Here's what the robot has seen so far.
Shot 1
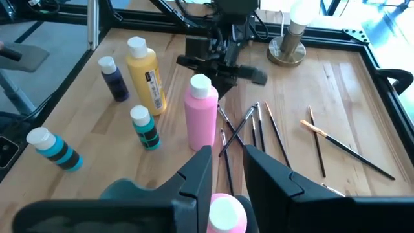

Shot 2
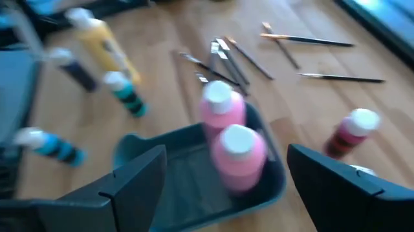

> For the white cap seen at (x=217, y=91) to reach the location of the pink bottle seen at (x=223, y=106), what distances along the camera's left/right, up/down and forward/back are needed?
0.6 cm right / 1.5 cm down / 0.1 cm back
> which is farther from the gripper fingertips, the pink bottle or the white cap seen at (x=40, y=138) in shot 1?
the white cap
